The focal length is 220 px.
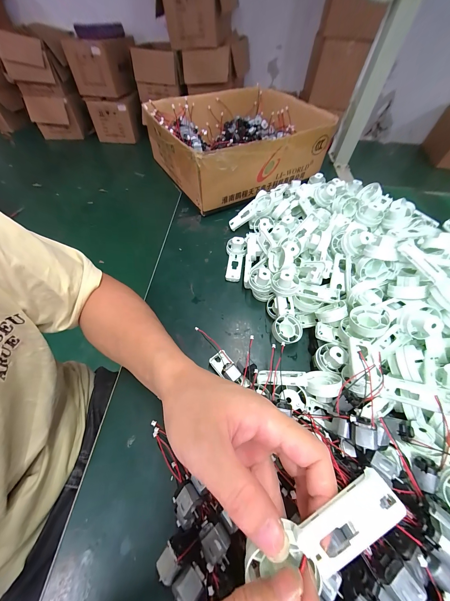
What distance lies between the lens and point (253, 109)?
2.102 feet

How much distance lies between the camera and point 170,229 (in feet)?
1.483

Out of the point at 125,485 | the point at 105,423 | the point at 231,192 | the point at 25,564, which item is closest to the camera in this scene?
the point at 125,485

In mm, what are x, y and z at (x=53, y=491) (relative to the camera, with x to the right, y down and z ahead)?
(-228, 254, 290)

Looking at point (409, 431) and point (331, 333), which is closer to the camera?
point (409, 431)

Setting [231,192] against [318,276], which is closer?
[318,276]

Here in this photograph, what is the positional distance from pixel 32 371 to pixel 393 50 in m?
0.871

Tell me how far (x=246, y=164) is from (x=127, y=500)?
529 mm

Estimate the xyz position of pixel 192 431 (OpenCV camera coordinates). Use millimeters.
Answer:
(-20, 80, 134)

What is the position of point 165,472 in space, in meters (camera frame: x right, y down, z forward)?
(-0.063, 0.181, 0.230)

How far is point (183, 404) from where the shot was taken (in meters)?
0.147

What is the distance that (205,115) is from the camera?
60.7 cm

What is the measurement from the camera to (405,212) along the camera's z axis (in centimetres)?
34.3

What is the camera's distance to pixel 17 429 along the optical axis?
25.3 cm

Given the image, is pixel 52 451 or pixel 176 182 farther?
pixel 176 182

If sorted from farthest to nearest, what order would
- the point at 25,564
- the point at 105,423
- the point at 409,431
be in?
the point at 25,564 → the point at 105,423 → the point at 409,431

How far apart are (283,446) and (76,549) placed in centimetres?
22.5

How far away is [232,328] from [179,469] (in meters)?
0.178

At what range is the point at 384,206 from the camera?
1.310 ft

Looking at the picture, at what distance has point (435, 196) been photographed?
70.2 centimetres

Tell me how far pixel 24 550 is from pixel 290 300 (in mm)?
473

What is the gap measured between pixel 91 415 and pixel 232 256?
0.369 m

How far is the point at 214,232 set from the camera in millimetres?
449
